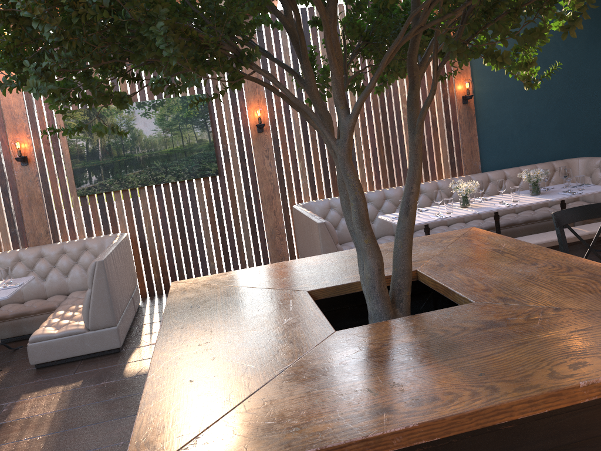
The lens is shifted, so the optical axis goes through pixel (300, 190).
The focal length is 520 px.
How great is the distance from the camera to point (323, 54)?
6499 millimetres

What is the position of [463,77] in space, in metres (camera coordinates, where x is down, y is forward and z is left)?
(-1.48, 6.85, -2.15)

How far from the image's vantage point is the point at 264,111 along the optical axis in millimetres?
6287

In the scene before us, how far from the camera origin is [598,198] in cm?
659

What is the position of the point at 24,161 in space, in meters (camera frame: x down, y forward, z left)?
(-0.33, 5.96, 3.16)

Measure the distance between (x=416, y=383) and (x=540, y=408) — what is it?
0.29 metres

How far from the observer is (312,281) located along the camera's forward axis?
2421 millimetres

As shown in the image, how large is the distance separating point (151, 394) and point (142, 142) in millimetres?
4976

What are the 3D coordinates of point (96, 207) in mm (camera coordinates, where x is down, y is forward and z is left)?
(196, 6153, 2416)

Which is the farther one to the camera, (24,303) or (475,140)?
(475,140)

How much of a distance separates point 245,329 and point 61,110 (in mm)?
1347

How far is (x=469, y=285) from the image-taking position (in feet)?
6.72

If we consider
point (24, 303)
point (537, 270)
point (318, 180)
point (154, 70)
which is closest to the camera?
point (537, 270)

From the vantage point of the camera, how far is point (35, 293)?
578 cm

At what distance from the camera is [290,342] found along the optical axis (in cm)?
173

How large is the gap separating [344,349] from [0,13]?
4.94ft

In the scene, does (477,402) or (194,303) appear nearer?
(477,402)

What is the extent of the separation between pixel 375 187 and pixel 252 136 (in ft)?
5.69

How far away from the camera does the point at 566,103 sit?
23.6 feet

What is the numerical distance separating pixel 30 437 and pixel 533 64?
3.70m

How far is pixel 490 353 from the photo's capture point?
4.77 ft

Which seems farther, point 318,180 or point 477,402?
point 318,180

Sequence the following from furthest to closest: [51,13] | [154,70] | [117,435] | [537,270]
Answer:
1. [117,435]
2. [154,70]
3. [537,270]
4. [51,13]
